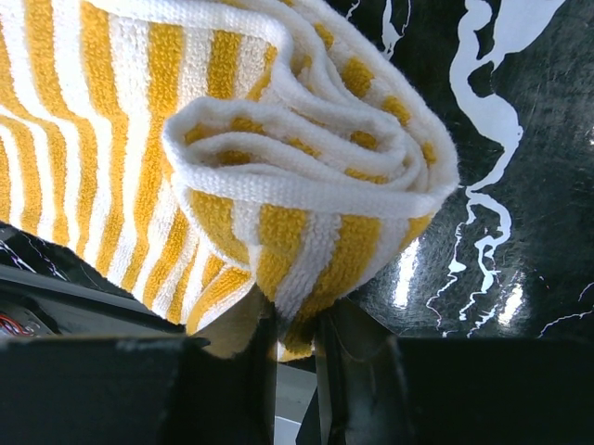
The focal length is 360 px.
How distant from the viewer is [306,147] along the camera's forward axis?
3.74 inches

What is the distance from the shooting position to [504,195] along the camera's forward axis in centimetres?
12.8

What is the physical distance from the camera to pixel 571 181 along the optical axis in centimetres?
11.8

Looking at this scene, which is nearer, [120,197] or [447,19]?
[447,19]

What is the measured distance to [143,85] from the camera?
119mm

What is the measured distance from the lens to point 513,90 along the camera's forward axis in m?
0.105

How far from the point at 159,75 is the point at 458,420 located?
12.1cm

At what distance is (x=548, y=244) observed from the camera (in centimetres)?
13.7

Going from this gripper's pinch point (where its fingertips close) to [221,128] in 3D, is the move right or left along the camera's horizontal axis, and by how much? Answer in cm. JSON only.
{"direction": "left", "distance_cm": 2.0}

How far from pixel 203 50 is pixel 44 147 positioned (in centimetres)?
10.2

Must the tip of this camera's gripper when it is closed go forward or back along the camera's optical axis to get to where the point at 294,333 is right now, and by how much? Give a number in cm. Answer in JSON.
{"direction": "back", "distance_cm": 3.2}

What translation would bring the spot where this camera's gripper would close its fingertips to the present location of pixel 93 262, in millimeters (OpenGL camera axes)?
(-110, 0, -46)

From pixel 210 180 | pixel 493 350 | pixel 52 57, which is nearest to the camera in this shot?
pixel 493 350

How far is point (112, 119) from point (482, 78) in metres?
0.127

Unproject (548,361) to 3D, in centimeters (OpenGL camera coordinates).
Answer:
(2.2, -1.2, -3.3)

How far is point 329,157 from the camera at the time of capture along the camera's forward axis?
94mm

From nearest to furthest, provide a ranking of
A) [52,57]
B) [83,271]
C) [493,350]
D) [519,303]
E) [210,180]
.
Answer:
[493,350] < [210,180] < [52,57] < [519,303] < [83,271]

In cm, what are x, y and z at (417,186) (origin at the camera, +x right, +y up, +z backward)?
(3.0, 1.0, -9.4)

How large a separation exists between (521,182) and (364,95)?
6.5cm

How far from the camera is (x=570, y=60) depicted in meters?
0.096

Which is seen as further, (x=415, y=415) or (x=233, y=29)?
(x=233, y=29)

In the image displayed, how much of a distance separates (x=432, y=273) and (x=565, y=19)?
0.347 feet

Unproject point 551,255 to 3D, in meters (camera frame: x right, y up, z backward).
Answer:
(0.098, -0.011, -0.140)

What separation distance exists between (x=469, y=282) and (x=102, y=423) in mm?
163

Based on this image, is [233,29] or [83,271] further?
[83,271]

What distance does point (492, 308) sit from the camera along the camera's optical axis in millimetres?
171

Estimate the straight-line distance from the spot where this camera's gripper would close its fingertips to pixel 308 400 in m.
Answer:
0.213
